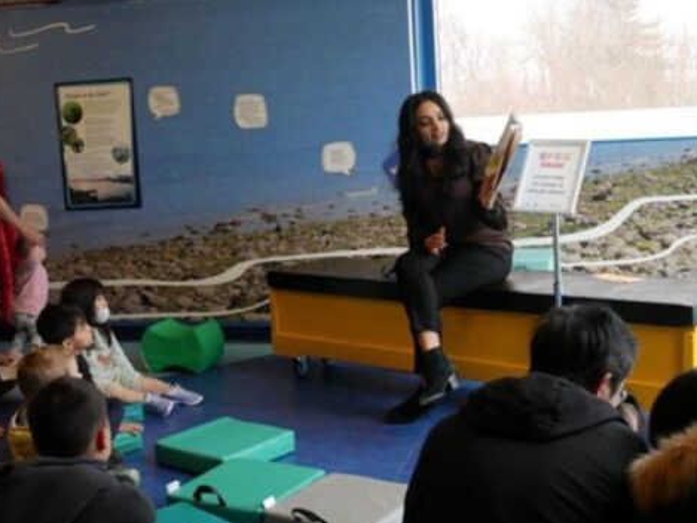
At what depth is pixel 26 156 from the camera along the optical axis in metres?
6.57

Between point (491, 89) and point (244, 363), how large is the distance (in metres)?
2.10

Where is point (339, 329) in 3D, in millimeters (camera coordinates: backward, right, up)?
(-5086, -45, -340)

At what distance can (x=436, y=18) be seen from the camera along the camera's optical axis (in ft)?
19.1

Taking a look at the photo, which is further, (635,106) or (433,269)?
(635,106)

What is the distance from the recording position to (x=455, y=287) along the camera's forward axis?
4.52 m

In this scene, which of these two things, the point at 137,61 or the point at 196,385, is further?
the point at 137,61

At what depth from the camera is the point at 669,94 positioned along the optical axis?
5456 millimetres

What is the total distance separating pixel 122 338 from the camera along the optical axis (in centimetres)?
643

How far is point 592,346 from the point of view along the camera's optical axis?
2.21 metres

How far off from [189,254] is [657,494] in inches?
192

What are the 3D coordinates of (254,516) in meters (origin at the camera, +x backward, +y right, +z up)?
(-3.31, -0.30, -0.83)

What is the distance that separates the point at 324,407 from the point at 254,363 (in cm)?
102

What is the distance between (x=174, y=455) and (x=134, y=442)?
13.2 inches

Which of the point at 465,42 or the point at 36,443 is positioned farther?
the point at 465,42

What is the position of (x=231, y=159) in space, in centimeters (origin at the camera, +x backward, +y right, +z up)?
(-616, -71, 62)

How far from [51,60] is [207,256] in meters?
1.61

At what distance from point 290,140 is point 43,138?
169 cm

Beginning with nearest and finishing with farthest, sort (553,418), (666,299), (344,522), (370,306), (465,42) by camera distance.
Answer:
(553,418) < (344,522) < (666,299) < (370,306) < (465,42)

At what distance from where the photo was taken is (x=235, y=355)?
5776 millimetres

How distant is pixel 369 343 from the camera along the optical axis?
4.98 meters

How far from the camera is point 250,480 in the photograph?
356cm

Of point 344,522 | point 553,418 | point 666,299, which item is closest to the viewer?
point 553,418
